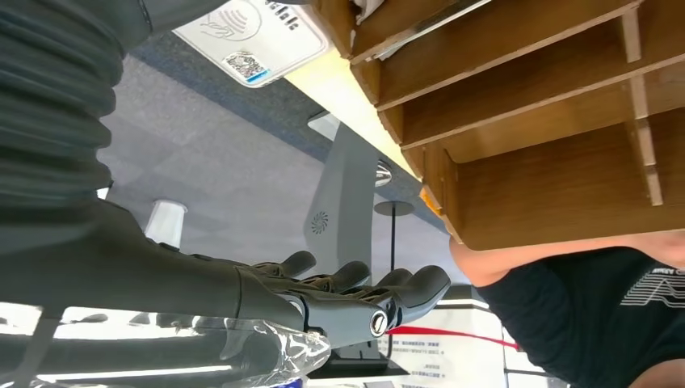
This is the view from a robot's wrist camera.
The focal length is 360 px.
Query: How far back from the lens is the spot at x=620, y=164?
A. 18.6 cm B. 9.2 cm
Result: A
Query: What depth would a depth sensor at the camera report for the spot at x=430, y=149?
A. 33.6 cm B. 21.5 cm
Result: B
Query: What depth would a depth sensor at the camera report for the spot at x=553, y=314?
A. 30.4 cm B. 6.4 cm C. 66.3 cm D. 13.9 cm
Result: C
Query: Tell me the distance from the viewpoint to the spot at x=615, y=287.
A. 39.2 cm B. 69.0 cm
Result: B
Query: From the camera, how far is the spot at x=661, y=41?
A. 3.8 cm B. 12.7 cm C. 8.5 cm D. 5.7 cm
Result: B
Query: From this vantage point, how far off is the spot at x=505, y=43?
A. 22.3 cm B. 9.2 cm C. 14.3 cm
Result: C
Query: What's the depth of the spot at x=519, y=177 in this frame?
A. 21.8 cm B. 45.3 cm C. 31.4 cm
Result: A
